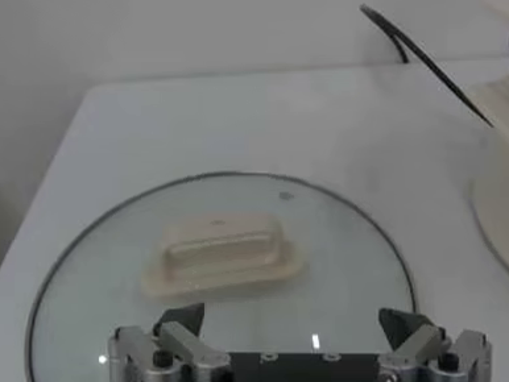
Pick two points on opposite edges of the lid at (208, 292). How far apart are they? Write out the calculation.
Physical size ≈ 28.1 cm
Edges: (26, 359), (380, 229)
Size in pixels = √((380 - 26)² + (359 - 229)²) = 377 px
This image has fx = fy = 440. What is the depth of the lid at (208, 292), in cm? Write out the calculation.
Depth = focal length × physical size / size in pixels = 440 × 28.1 / 377 = 32.8 cm
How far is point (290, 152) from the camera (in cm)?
45.7
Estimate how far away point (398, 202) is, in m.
0.399
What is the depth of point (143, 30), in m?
0.557
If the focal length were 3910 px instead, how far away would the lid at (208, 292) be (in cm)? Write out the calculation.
Depth = focal length × physical size / size in pixels = 3910 × 28.1 / 377 = 291.4 cm
